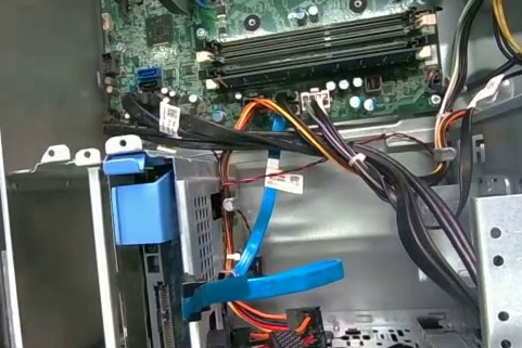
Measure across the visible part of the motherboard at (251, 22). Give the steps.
True span ≈ 23.9 cm
Endpoints: (102, 22), (434, 22)
Span in pixels = 434 - 102 = 332 px
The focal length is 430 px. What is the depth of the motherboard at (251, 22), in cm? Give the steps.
Distance = focal length · true span / span in pixels = 430 · 23.9 / 332 = 31.0 cm
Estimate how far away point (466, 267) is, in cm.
19.6
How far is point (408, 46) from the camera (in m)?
0.28
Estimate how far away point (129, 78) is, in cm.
33.8
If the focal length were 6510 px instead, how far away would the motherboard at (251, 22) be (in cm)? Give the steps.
Distance = focal length · true span / span in pixels = 6510 · 23.9 / 332 = 468.6 cm
